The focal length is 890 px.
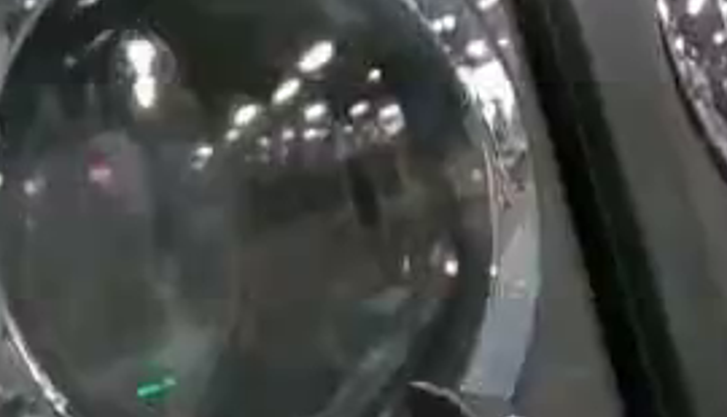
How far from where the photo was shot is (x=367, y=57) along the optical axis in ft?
2.520

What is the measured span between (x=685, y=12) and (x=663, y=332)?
0.314 m

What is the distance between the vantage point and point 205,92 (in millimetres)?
724

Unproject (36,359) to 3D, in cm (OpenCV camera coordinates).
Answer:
(-21.0, 9.8, 54.5)

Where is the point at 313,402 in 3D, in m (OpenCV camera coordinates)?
(-0.042, 0.155, 0.717)

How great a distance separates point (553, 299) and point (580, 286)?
0.138 feet

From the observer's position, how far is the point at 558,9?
91.7 cm

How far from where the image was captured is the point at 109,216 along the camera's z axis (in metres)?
0.663

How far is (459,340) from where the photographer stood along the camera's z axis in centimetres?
74.2

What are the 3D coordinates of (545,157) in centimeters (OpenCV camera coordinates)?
(16.8, -4.9, 90.6)

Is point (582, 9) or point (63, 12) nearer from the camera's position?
point (63, 12)

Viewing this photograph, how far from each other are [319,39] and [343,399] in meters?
0.299

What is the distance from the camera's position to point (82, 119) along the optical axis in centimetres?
65.9

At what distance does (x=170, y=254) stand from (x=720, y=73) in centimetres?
58.7

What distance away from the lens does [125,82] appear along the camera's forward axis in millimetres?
682

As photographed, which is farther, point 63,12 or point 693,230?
point 693,230

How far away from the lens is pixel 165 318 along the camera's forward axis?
0.677 meters

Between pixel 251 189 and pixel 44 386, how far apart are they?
0.260 metres

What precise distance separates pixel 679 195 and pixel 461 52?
0.289 meters

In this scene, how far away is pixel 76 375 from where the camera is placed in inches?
24.47
